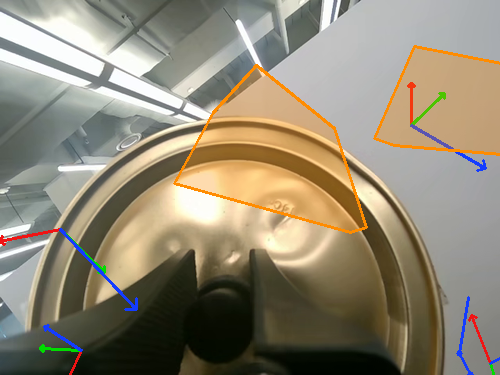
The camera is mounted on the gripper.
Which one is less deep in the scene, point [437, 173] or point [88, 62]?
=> point [437, 173]
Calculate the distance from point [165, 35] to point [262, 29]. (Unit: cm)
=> 58.6
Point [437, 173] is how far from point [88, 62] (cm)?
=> 86.5
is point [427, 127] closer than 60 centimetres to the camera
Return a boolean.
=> true
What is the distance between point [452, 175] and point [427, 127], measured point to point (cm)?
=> 4.7
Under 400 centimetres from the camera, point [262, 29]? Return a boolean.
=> true
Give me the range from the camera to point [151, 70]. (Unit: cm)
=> 136.5
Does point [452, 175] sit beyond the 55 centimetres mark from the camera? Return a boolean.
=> false
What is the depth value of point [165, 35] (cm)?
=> 123.3
